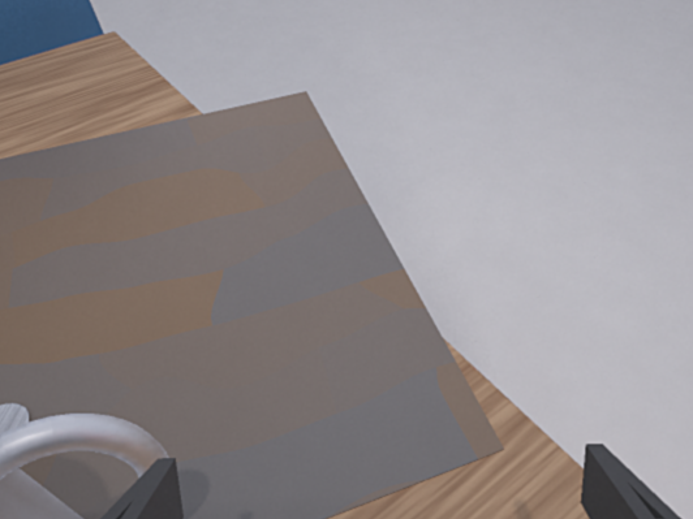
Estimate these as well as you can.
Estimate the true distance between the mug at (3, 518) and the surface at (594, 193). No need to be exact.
~1.4 meters.

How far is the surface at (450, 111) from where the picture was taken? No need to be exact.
~1.6 meters.

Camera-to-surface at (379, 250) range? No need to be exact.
~0.3 meters.

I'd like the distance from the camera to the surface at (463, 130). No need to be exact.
~1.5 meters.

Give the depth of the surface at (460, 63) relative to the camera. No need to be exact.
~1.8 meters.

